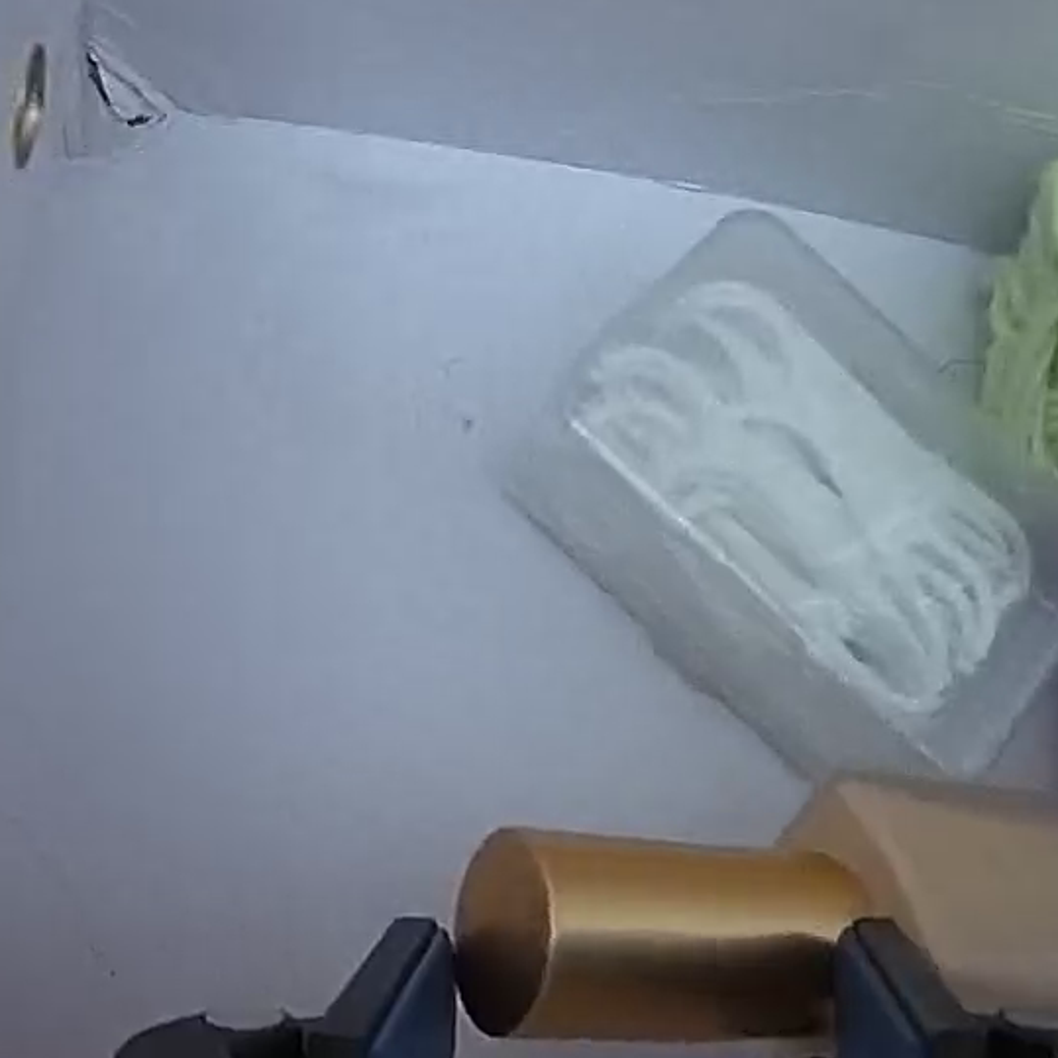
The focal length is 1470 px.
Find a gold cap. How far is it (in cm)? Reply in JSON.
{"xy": [583, 937], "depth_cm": 13.9}
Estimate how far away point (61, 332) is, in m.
0.219
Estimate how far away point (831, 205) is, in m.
0.269
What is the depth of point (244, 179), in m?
0.239
